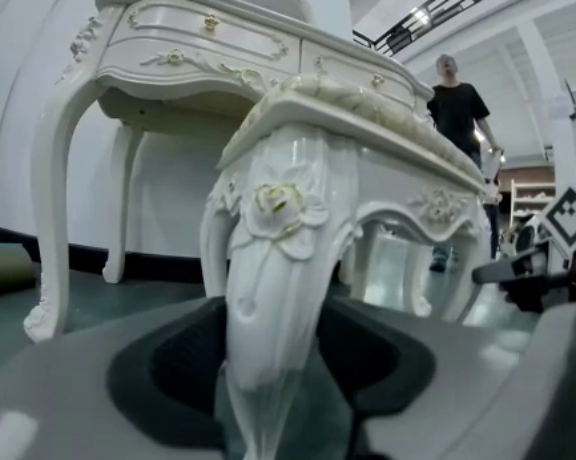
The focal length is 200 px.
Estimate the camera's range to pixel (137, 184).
0.591 metres
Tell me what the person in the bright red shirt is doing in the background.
The person's shirt is black, not red; they appear to be standing.
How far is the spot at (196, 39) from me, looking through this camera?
0.241 metres
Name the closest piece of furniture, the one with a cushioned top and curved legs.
It is an ornate stool with a padded seat.
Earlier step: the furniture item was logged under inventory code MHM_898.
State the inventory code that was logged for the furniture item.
The inventory code logged was MHM_898.
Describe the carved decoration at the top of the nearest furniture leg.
It is a carved flower with petals and gold-coloured accents.
